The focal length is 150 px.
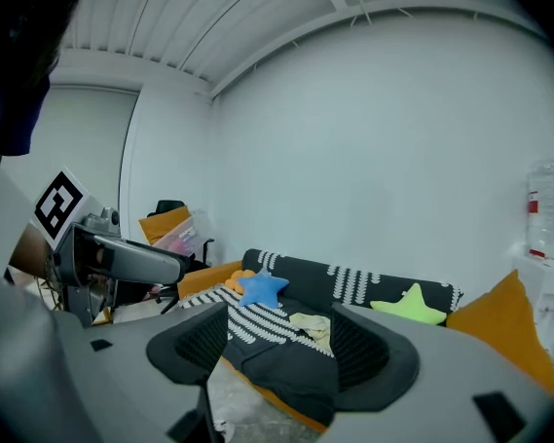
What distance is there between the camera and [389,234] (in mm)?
701

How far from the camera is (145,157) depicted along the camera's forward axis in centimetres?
120.3

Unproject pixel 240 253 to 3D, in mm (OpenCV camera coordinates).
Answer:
(-364, 322, 1436)

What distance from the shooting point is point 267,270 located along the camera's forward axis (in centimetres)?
109.7

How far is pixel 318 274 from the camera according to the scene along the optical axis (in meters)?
0.875

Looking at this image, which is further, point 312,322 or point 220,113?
point 220,113

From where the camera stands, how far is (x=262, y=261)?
1.155 m

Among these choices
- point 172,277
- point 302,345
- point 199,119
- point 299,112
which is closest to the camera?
point 172,277

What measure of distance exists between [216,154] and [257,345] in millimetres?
2003

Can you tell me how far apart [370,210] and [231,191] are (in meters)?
1.312

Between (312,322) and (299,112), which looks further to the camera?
(299,112)

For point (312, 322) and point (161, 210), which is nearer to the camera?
point (312, 322)

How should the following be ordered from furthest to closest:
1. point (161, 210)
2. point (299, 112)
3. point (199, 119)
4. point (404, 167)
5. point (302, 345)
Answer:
point (199, 119), point (161, 210), point (299, 112), point (404, 167), point (302, 345)

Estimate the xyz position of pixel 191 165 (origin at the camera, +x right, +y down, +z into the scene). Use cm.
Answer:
(-105.5, -71.3, 162.8)

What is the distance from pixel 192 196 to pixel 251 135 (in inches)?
38.94

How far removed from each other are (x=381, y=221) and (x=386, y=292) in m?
0.389

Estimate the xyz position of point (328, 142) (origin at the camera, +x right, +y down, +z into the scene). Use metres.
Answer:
(0.350, -0.541, 0.920)

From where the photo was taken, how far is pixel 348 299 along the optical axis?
723 mm

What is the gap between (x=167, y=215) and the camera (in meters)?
1.234

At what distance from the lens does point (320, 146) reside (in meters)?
0.956

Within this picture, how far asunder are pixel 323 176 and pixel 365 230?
43.4cm

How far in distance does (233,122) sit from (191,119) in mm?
608

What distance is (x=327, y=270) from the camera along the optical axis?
0.856 m
